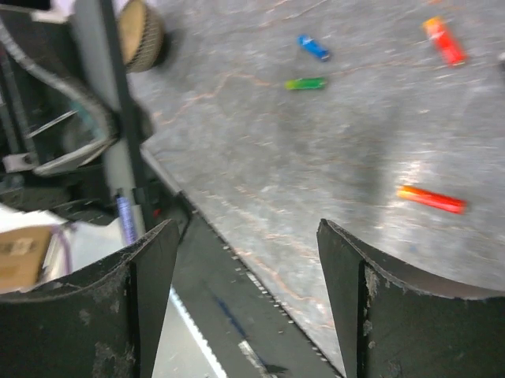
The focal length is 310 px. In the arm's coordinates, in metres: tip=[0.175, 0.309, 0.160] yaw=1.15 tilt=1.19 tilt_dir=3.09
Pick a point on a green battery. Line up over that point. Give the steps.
Green battery: at (312, 83)
Where the gripper would land: (365, 232)
Offset right in the picture: about -0.037 m
Offset up in the picture: about 0.143 m
Picture right, in the arm's axes = (cos(yaw), sin(yaw)) = (cos(1.15), sin(1.15)) = (0.408, 0.913)
Picture up, in the arm's axes = (-sin(yaw), cos(yaw)) = (-0.913, 0.408)
Move = offset right * picture right + offset up * picture up = -0.037 * (0.408, 0.913) + 0.143 * (-0.913, 0.408) = (-0.146, 0.025) m
Target = tip + move = (0.175, 0.309) + (-0.146, 0.025) = (0.029, 0.334) m
Distance to move = sqrt((-0.146)^2 + 0.025^2) = 0.148 m
Lined up already (within 0.02 m)? 0.148 >= 0.02, so no
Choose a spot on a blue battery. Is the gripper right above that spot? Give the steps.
Blue battery: at (305, 41)
Where the gripper would land: (365, 232)
Offset right in the picture: about -0.041 m
Offset up in the picture: about 0.189 m
Picture right, in the arm's axes = (cos(yaw), sin(yaw)) = (cos(1.15), sin(1.15)) = (0.408, 0.913)
Picture up, in the arm's axes = (-sin(yaw), cos(yaw)) = (-0.913, 0.408)
Move = offset right * picture right + offset up * picture up = -0.041 * (0.408, 0.913) + 0.189 * (-0.913, 0.408) = (-0.189, 0.040) m
Target = tip + move = (0.175, 0.309) + (-0.189, 0.040) = (-0.014, 0.349) m
Distance to move = sqrt((-0.189)^2 + 0.040^2) = 0.193 m
Lined up (within 0.02 m)? 0.193 >= 0.02, so no
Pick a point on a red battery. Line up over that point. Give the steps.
Red battery: at (435, 27)
Where the gripper would land: (365, 232)
Offset right in the picture: about 0.069 m
Offset up in the picture: about 0.148 m
Picture right, in the arm's axes = (cos(yaw), sin(yaw)) = (cos(1.15), sin(1.15)) = (0.408, 0.913)
Picture up, in the arm's axes = (-sin(yaw), cos(yaw)) = (-0.913, 0.408)
Move = offset right * picture right + offset up * picture up = 0.069 * (0.408, 0.913) + 0.148 * (-0.913, 0.408) = (-0.107, 0.123) m
Target = tip + move = (0.175, 0.309) + (-0.107, 0.123) = (0.068, 0.432) m
Distance to move = sqrt((-0.107)^2 + 0.123^2) = 0.163 m
Lined up already (within 0.02 m)? 0.163 >= 0.02, so no
